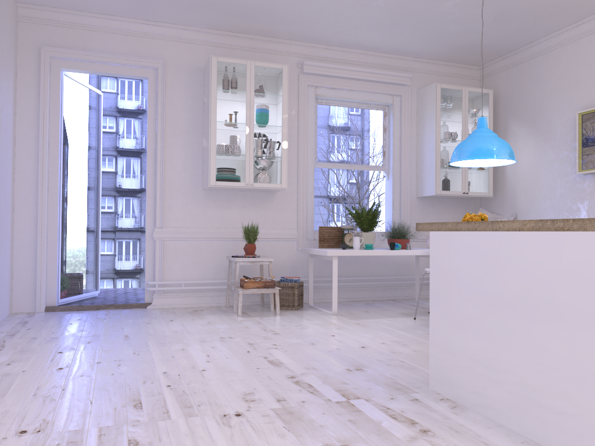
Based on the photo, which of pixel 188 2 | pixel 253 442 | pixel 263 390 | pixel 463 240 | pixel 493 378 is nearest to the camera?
pixel 253 442

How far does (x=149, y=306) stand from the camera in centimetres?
522

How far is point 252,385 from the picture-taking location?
2.64 m

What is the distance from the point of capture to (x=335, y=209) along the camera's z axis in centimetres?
961

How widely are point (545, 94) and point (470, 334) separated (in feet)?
14.1

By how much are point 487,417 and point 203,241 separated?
379cm

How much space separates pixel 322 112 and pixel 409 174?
1.30m

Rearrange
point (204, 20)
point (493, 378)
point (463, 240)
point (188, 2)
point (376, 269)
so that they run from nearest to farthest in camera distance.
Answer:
point (493, 378) → point (463, 240) → point (188, 2) → point (204, 20) → point (376, 269)

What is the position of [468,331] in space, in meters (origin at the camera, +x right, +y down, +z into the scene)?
(0.77, 0.49, 2.33)

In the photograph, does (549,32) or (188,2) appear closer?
(188,2)

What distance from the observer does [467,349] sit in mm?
2335

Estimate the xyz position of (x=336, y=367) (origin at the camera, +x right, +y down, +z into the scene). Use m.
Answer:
(0.23, 0.84, 3.00)

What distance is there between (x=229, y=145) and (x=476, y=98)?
3076mm

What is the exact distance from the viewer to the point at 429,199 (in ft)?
21.0

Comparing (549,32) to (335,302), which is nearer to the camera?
(335,302)

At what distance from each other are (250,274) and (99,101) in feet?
9.00

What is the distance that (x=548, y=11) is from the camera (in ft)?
16.3

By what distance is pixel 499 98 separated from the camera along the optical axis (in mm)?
6337

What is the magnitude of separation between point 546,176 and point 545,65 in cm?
123

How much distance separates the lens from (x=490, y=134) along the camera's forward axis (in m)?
4.41

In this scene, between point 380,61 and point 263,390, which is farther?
point 380,61

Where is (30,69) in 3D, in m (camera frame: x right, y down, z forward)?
(-2.56, -1.47, 4.95)

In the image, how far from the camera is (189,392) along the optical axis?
251 cm
